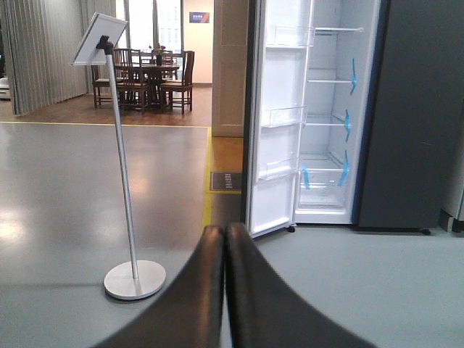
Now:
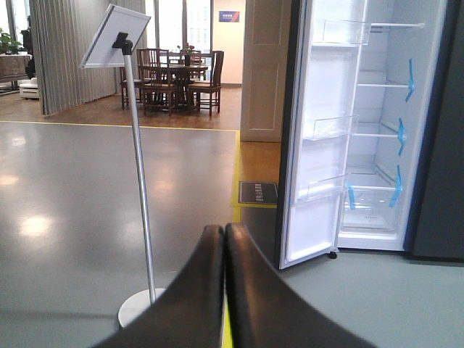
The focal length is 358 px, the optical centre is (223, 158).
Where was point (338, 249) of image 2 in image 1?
[296, 224]
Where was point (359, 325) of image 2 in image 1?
[310, 281]
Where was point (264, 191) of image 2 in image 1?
[233, 179]
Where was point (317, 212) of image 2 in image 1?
[276, 190]
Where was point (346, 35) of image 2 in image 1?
[295, 38]
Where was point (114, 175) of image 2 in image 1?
[91, 169]
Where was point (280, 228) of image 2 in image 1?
[245, 204]
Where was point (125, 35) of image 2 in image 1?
[107, 37]
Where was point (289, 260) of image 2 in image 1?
[253, 232]
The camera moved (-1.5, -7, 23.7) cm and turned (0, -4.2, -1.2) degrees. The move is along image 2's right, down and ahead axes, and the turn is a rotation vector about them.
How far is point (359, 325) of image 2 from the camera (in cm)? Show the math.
Same point in image 1: (310, 281)
Lens distortion: small
With the camera's turn undone = (310, 281) rotated by (0, 4.2, 1.2) degrees = (336, 286)
Parallax in y = 286 - 325 = -39 px
Pixels from centre = 286 - 158 = 128 px
Depth = (focal length × move down - pixels from centre × move ahead) / parallax = (358 × (-7) - 128 × 23.7) / (-39) = (-2506 - 3033.6) / (-39) = -5539.6 / (-39) = 142.0 cm
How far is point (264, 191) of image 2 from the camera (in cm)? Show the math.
Same point in image 1: (233, 179)
Lens distortion: small
With the camera's turn undone = (233, 179) rotated by (0, 4.2, 1.2) degrees = (259, 180)
Parallax in y = 180 - 191 = -11 px
Pixels from centre = 180 - 158 = 22 px
Depth = (focal length × move down - pixels from centre × move ahead) / parallax = (358 × (-7) - 22 × 23.7) / (-11) = (-2506 - 521.4) / (-11) = -3027.4 / (-11) = 275.2 cm
